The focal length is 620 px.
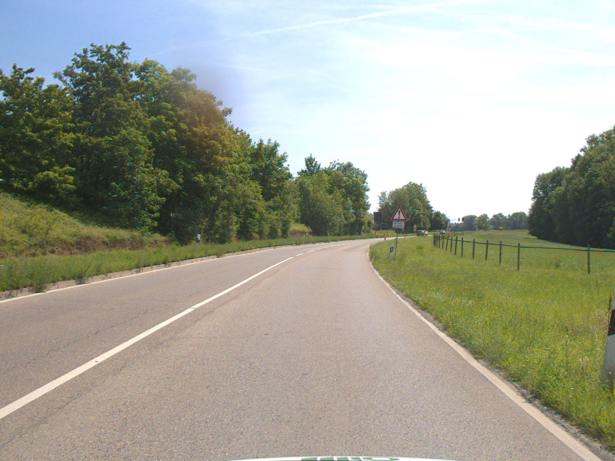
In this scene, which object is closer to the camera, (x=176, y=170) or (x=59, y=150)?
(x=59, y=150)

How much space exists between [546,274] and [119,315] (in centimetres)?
1880

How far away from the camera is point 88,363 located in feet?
22.1

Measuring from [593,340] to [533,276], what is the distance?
15741mm

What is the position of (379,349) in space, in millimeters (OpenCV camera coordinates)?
(908, 1440, 7844)

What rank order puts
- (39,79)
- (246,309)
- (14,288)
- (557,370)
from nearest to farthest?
(557,370)
(246,309)
(14,288)
(39,79)

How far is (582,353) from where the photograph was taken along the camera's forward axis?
6.19 m

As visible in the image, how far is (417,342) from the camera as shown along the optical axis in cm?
836

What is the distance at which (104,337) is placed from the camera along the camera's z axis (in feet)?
27.2

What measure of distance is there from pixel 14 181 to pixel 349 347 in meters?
27.8

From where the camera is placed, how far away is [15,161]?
106 feet

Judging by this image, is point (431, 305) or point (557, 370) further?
point (431, 305)

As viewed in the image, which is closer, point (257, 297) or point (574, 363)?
point (574, 363)

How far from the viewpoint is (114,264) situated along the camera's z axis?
18.5 metres

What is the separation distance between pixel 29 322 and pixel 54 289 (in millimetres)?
4981

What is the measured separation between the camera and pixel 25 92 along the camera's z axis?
112ft

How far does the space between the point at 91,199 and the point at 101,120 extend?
4.35 meters

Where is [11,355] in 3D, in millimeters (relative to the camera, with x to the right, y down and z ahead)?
(-3370, 1358, 7127)

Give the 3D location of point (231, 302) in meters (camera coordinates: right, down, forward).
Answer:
(-1.51, 1.36, 12.32)

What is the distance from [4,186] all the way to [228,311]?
25402 millimetres

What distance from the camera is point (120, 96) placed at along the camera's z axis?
37.6m

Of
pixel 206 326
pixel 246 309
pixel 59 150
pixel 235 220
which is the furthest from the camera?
pixel 235 220

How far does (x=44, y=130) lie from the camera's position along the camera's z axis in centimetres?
3239
